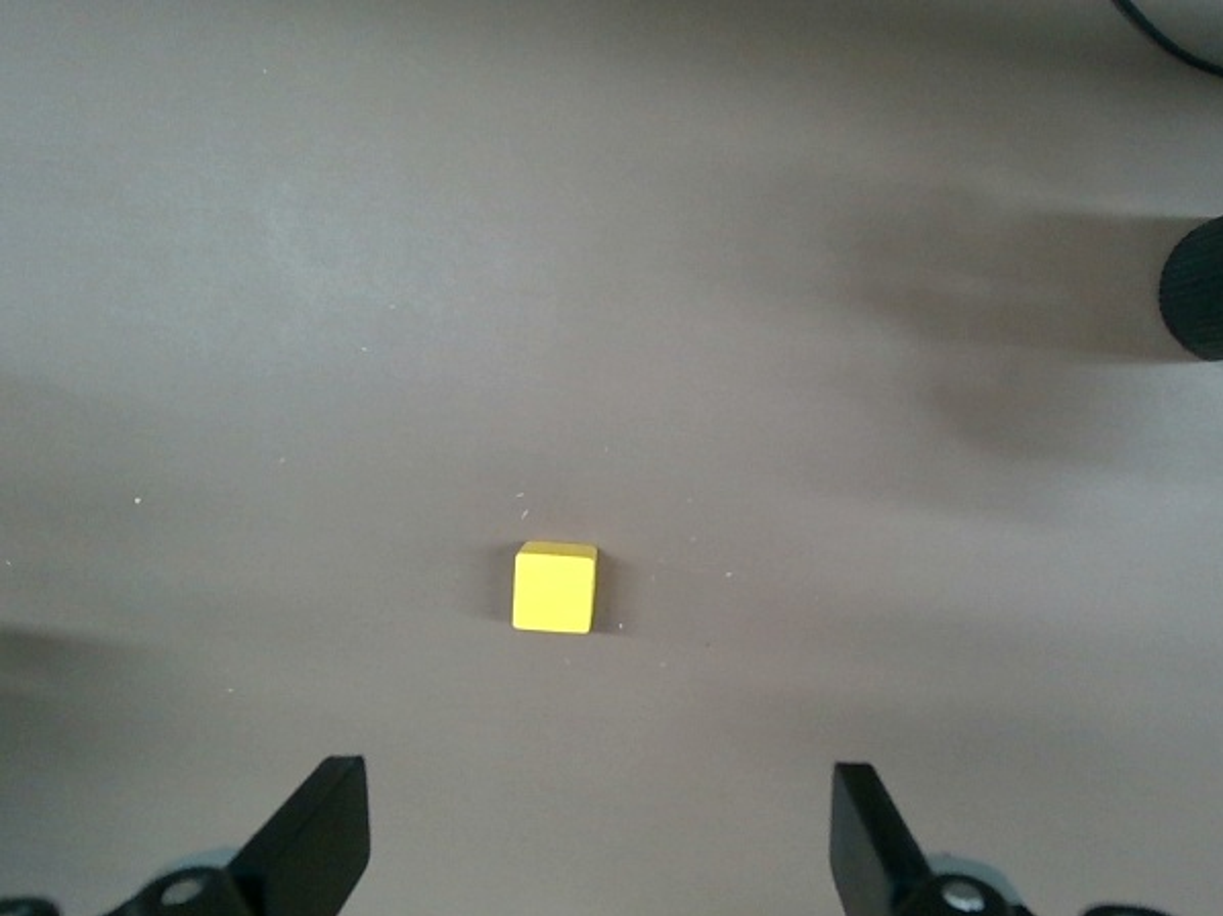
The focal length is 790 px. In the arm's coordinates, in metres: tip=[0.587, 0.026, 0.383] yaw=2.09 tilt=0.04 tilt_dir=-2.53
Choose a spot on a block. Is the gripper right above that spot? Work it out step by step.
Block: pixel (553, 589)
Spot straight below the gripper: (640, 538)
Offset right in the image: about -0.054 m
Offset up in the image: about -0.024 m
Image right, in the arm's axes = (cos(yaw), sin(yaw)) = (cos(2.09), sin(2.09)) = (-0.496, 0.868)
Image up, in the arm's axes = (-sin(yaw), cos(yaw)) = (-0.868, -0.496)
Move = offset right * image right + offset up * image up = -0.054 * (-0.496, 0.868) + (-0.024) * (-0.868, -0.496) = (0.048, -0.035) m
Target = tip + move = (0.587, 0.026) + (0.048, -0.035) = (0.635, -0.009) m
Length of the move = sqrt(0.048^2 + (-0.035)^2) = 0.059 m
Lined up (within 0.02 m)? 0.059 >= 0.02, so no
